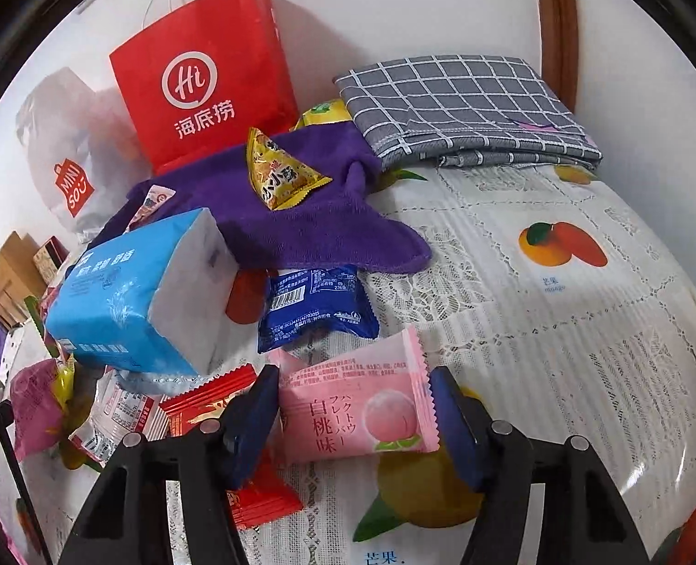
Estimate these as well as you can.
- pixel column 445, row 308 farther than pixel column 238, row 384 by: 35 mm
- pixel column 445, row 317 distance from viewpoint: 142 mm
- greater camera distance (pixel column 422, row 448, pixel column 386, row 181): Pixel column 386, row 181
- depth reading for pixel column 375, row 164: 210 mm
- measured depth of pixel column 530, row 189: 221 mm
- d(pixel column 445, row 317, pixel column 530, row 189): 183 mm
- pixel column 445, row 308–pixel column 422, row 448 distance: 77 mm
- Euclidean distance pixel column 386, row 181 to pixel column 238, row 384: 210 mm
